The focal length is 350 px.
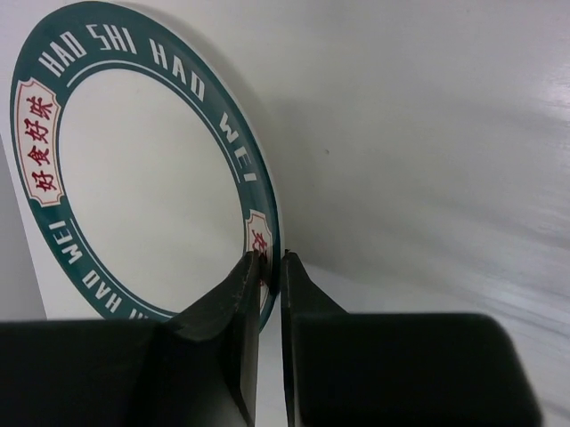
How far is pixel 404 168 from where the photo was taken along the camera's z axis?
116 mm

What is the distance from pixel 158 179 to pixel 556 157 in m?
0.152

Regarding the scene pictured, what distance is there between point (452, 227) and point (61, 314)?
311 mm

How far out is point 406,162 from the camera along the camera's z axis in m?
0.115

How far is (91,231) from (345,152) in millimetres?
154

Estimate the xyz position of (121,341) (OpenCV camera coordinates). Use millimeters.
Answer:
(-16, 12, 32)

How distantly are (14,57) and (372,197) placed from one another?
0.696 feet

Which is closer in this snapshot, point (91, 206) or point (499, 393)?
point (499, 393)

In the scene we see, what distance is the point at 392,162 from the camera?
4.59 inches

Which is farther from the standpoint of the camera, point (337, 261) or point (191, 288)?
point (191, 288)

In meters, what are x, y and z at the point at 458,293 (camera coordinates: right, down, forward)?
(0.060, 0.028, 0.122)

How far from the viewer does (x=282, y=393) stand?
0.605ft

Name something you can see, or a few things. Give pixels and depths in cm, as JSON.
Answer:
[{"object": "lettered plate", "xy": [142, 178], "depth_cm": 16.9}]

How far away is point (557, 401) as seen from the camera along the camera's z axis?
11.9 centimetres

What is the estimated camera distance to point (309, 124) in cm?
12.5

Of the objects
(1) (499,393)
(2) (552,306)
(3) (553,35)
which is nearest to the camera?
(1) (499,393)

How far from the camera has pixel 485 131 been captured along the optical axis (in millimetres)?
101

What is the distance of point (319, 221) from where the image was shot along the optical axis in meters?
0.137
